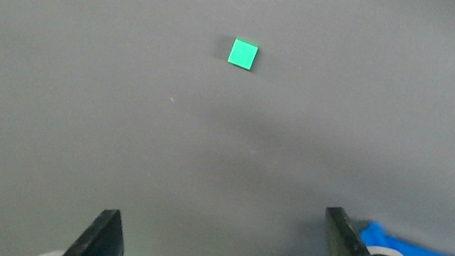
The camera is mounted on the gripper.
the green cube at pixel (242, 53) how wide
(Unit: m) 0.036
